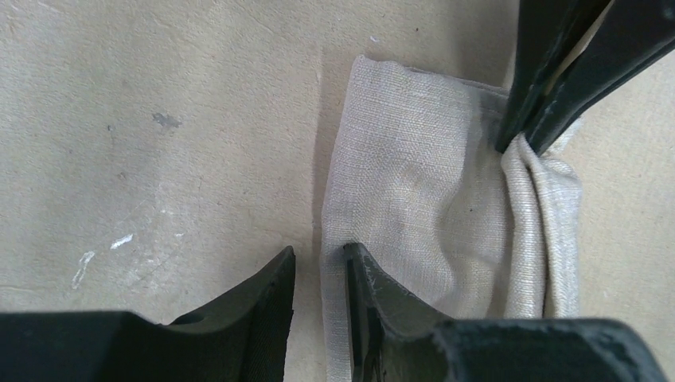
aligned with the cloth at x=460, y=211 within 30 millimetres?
No.
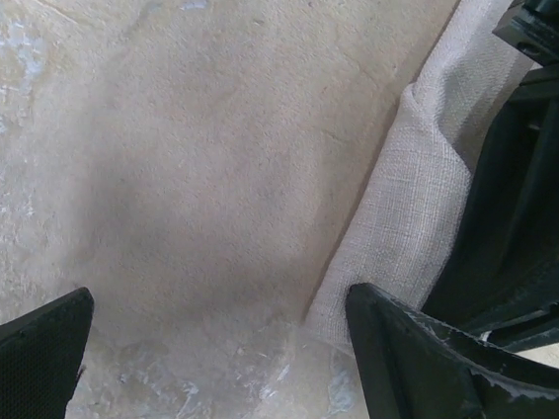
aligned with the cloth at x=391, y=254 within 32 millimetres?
No.
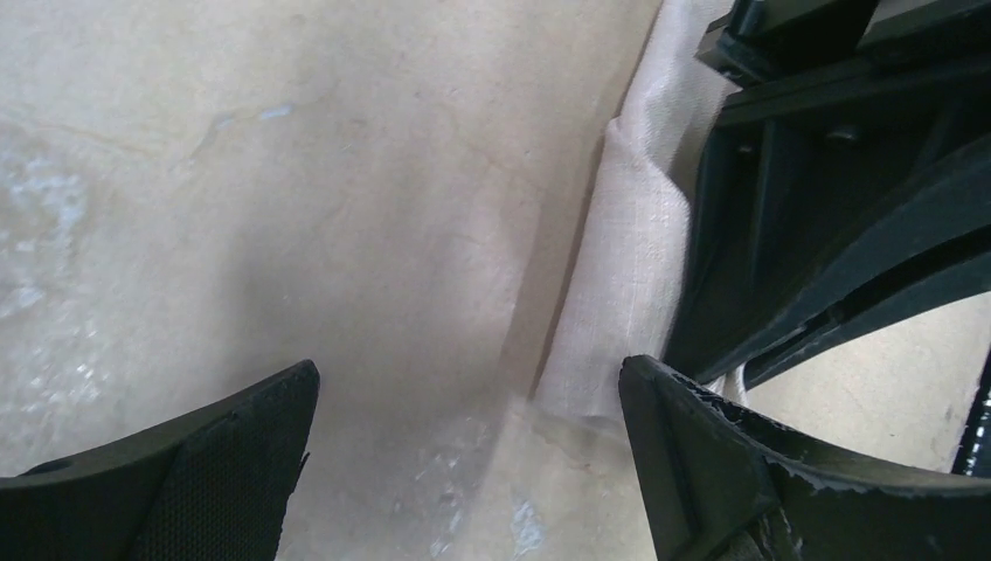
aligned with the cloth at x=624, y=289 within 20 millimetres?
No.
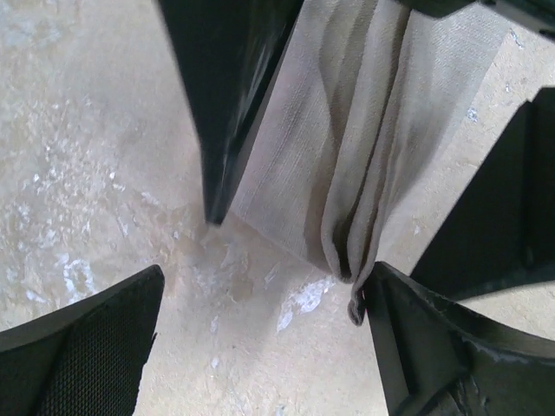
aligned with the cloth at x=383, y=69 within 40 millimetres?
No.
